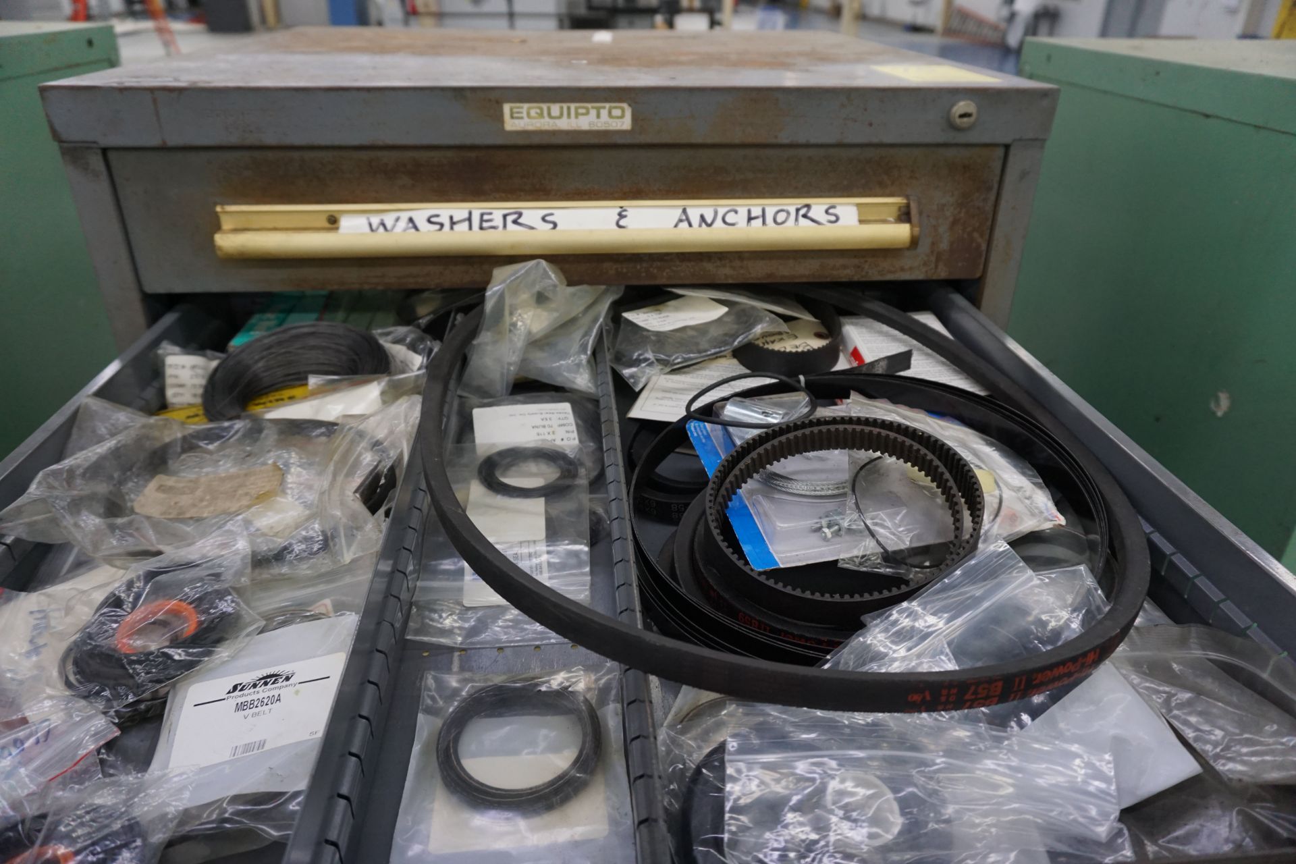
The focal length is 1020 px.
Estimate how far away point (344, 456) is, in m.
0.69
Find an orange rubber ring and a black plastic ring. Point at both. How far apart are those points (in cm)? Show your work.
Orange rubber ring: pixel (153, 615), depth ≈ 57.5 cm
Black plastic ring: pixel (528, 707), depth ≈ 56.8 cm
Difference across the image ≈ 21.7 cm
Depth difference = 57.5 - 56.8 = 0.7 cm
Distance = √(difference across the image² + depth difference²) = √(21.7² + 0.7²) = 21.7 cm
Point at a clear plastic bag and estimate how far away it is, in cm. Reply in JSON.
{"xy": [979, 626], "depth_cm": 55.8}
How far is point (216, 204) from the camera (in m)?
0.76
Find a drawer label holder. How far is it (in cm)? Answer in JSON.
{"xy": [563, 228], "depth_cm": 78.1}
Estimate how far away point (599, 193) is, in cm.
78.9
